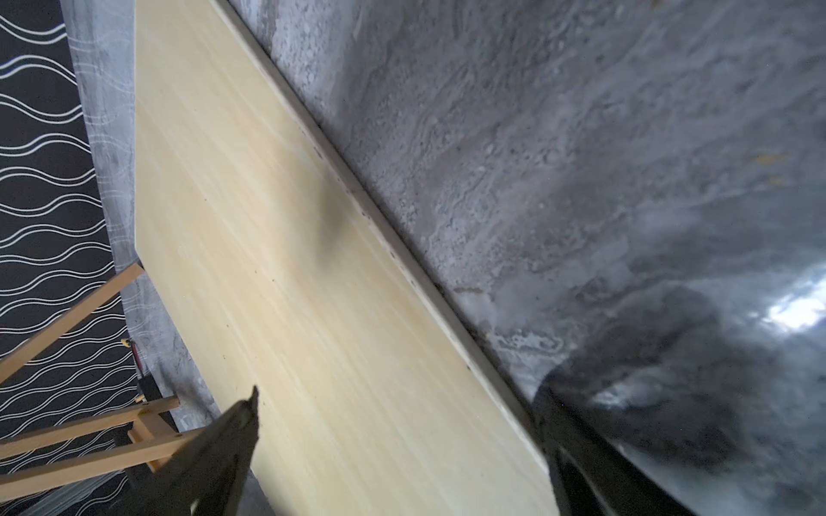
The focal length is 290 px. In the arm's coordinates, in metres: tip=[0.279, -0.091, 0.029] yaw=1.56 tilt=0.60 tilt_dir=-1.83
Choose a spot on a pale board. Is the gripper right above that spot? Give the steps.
Pale board: pixel (308, 310)
Spot straight below the gripper: (433, 375)
Gap right in the picture ≈ -0.072 m
Gap up in the picture ≈ 0.005 m
Picture right, in the arm's axes = (cos(yaw), sin(yaw)) = (cos(1.56), sin(1.56)) = (0.011, 1.000)
Picture up, in the arm's axes = (-sin(yaw), cos(yaw)) = (-1.000, 0.011)
Move = gap right × picture right + gap up × picture up = -0.072 × (0.011, 1.000) + 0.005 × (-1.000, 0.011) = (-0.006, -0.072) m
Target = tip + move = (0.279, -0.091) + (-0.006, -0.072) = (0.273, -0.163) m
Length of the move = √((-0.006)² + (-0.072)²) = 0.072 m
Lined up (within 0.02 m)? 0.072 ≥ 0.02, so no
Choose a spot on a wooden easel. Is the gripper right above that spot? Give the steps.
Wooden easel: pixel (156, 441)
Spot straight below the gripper: (433, 375)
Gap right in the picture ≈ -0.282 m
Gap up in the picture ≈ -0.181 m
Picture right, in the arm's axes = (cos(yaw), sin(yaw)) = (cos(1.56), sin(1.56)) = (0.011, 1.000)
Picture up, in the arm's axes = (-sin(yaw), cos(yaw)) = (-1.000, 0.011)
Move = gap right × picture right + gap up × picture up = -0.282 × (0.011, 1.000) + (-0.181) × (-1.000, 0.011) = (0.178, -0.284) m
Target = tip + move = (0.279, -0.091) + (0.178, -0.284) = (0.457, -0.375) m
Length of the move = √(0.178² + (-0.284)²) = 0.335 m
Lined up (within 0.02 m)? 0.335 ≥ 0.02, so no
